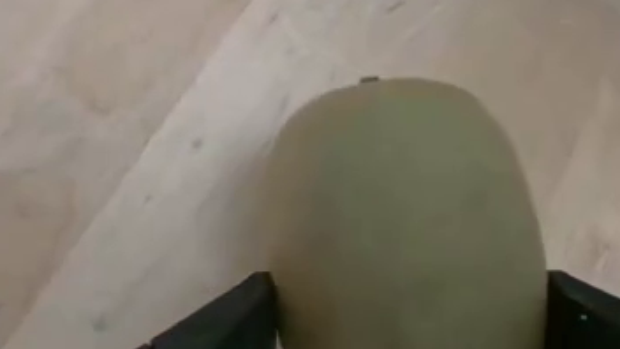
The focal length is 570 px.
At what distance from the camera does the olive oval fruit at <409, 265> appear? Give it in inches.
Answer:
3.4 inches.
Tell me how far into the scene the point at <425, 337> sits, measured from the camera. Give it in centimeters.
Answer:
8.7 centimeters.
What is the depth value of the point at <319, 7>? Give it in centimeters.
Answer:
14.0 centimeters.
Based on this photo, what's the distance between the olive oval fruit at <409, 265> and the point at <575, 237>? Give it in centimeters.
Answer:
9.0 centimeters.
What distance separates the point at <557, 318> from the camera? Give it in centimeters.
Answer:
9.2 centimeters.
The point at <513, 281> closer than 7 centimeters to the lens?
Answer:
No.
